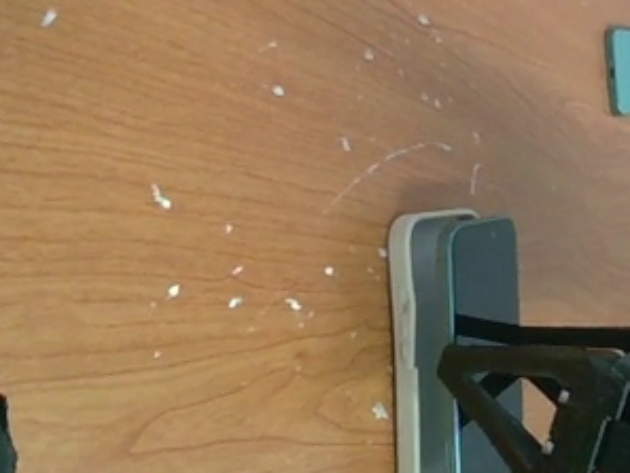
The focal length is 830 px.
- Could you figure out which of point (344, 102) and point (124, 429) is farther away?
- Point (344, 102)
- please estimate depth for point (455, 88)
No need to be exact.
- 44 centimeters
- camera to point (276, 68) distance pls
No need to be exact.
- 33 centimeters
